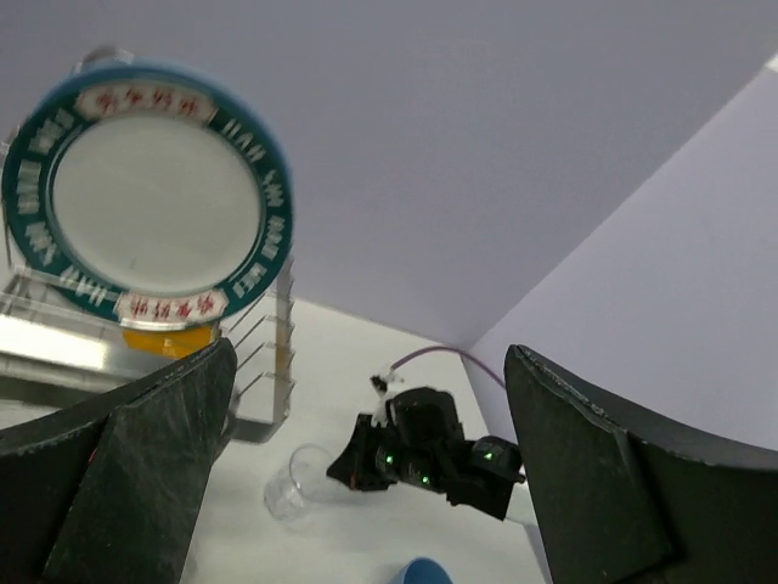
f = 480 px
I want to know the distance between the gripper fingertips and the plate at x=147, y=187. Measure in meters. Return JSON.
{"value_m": 0.301}

